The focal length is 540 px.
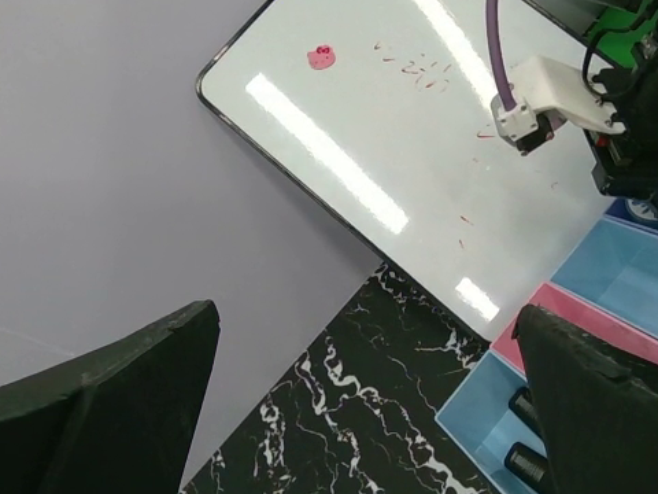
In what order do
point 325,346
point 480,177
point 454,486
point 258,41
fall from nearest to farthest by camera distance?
point 454,486
point 480,177
point 258,41
point 325,346

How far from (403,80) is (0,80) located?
1.227ft

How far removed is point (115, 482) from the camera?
0.315 feet

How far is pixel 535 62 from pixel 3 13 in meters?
0.46

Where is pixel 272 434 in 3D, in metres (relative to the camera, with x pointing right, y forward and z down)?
(-0.070, 0.669, 0.233)

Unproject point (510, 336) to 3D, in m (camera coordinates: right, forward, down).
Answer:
(0.152, 0.436, 0.075)

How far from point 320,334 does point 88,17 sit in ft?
1.46

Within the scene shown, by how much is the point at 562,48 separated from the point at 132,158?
45.3cm

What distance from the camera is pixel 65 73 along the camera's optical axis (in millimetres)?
525

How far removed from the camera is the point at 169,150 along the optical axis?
0.58 metres

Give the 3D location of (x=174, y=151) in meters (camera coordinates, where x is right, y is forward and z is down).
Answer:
(-0.163, 0.585, -0.102)

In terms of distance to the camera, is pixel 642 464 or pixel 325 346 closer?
pixel 642 464

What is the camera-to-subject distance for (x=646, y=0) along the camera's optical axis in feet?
0.97

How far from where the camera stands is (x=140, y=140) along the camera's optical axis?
569 mm

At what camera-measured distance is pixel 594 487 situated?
0.314 feet

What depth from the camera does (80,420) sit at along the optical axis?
3.32 inches

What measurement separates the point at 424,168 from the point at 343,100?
108mm

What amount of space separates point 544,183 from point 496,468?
0.864ft

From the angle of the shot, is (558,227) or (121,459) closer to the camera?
(121,459)

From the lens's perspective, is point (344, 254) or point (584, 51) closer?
point (584, 51)

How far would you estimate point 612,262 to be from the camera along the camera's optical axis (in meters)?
0.45

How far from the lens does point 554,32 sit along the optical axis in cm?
51.9

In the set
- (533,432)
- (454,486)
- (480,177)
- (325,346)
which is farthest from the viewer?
(325,346)
